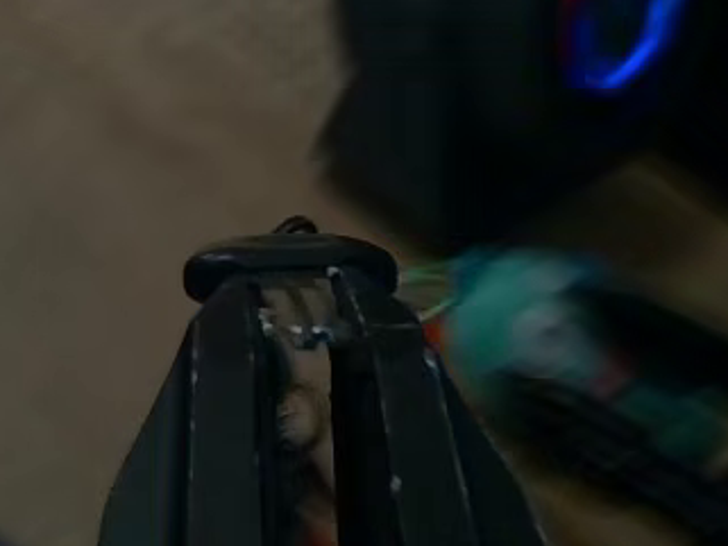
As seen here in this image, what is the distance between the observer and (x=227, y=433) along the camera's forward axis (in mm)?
76

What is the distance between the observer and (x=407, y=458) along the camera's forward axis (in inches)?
3.04

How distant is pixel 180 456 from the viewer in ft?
0.25

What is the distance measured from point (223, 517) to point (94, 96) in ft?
1.28

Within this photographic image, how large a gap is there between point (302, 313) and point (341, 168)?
1.107ft

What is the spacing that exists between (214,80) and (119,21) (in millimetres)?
73

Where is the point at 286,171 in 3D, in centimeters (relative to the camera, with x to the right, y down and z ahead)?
(-3.6, -4.7, 42.3)

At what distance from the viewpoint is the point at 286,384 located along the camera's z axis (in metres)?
0.09

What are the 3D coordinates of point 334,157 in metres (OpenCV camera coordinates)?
(-0.014, -0.055, 0.436)

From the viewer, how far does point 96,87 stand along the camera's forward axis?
1.417 feet

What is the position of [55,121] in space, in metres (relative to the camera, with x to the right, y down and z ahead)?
(-0.143, -0.070, 0.405)

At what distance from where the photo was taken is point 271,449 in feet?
0.25

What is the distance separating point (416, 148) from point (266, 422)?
13.31 inches

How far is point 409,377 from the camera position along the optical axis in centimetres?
8.5

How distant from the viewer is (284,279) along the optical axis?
0.11 metres

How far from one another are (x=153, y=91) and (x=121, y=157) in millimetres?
58

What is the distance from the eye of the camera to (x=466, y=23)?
0.38 m

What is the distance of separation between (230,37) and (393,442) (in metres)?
0.45
